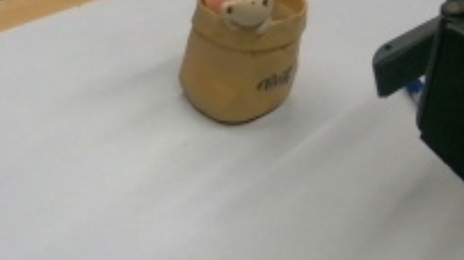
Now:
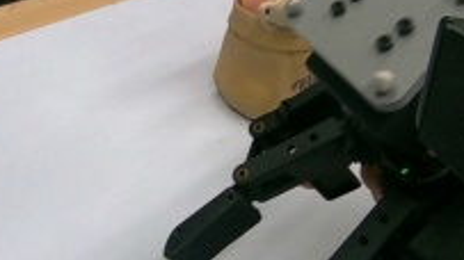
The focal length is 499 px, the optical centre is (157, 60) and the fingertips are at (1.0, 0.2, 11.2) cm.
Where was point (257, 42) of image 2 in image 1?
[220, 42]
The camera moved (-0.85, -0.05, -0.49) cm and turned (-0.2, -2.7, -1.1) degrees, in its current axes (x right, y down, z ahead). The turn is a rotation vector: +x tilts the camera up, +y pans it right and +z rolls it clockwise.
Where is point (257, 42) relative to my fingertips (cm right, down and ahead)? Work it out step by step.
Same point in image 1: (220, 42)
Lens distortion: small, but the point shifts too little to triangulate reliably
Depth by eye: about 32.6 cm
Right of the camera = (x - centre x) * depth / focal length = (257 - 157) * 32.6 / 499 = 6.5 cm
Down from the camera = (y - centre y) * depth / focal length = (42 - 60) * 32.6 / 499 = -1.2 cm
From the fingertips = (right, down, depth) - fingertips = (6.5, -1.2, 32.6) - (1.0, 0.2, 11.2) = (5.5, -1.4, 21.4) cm
Is that point where the fingertips would close? no
